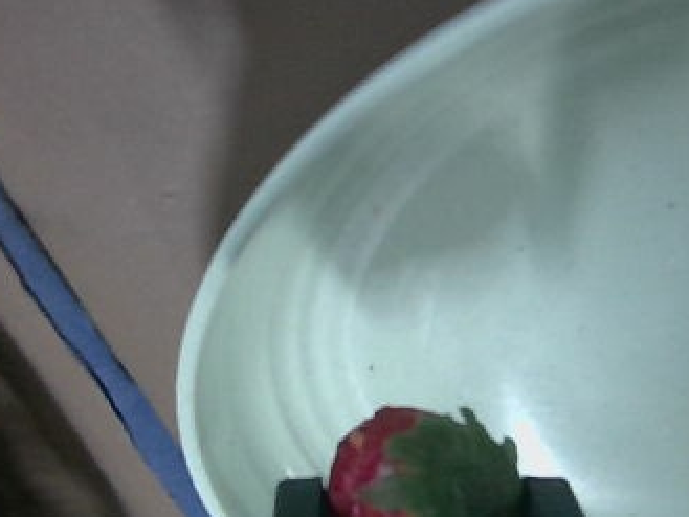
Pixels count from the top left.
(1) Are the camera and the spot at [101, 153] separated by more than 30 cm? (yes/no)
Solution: no
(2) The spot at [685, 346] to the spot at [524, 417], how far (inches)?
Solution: 1.4 in
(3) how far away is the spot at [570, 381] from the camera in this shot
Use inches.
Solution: 7.4 in
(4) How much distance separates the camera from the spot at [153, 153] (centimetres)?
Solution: 16.3 cm
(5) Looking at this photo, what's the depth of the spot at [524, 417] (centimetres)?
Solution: 19.5 cm
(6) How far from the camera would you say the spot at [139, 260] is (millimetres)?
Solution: 180 mm
